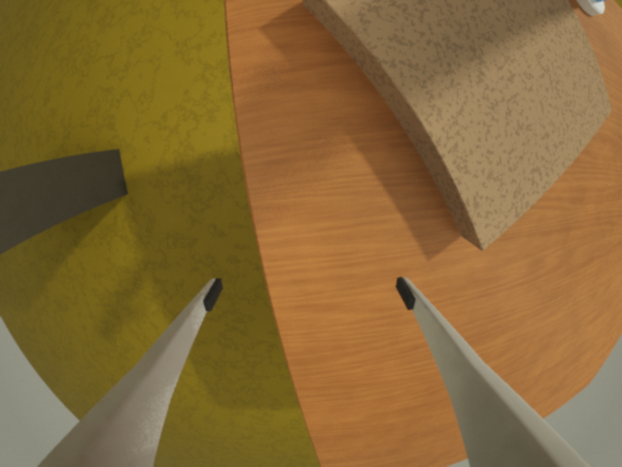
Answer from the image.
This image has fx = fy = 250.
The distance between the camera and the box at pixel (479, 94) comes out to 11.4 centimeters.
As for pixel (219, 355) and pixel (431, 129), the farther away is pixel (219, 355).
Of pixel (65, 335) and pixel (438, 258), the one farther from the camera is pixel (65, 335).
